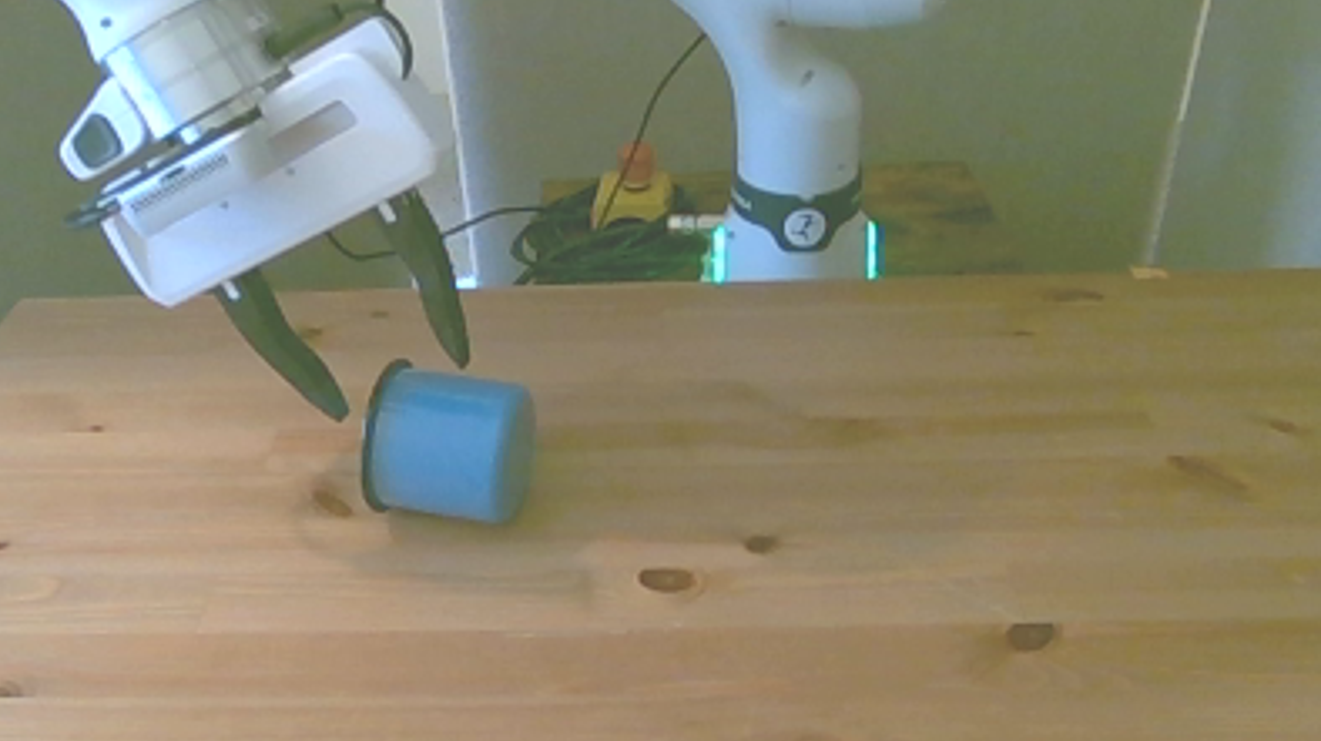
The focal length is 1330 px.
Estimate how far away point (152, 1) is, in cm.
62.4
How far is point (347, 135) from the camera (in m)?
0.653
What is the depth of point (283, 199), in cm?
67.7
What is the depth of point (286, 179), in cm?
67.2
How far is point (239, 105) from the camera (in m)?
0.656
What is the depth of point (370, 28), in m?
0.641
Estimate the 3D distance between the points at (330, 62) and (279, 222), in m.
0.092
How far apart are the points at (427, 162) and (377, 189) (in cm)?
3.1
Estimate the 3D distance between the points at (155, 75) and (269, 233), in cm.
9.7
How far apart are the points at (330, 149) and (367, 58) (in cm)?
5.0
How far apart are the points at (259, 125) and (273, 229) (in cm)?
5.5
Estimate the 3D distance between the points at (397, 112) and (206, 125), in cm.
9.7
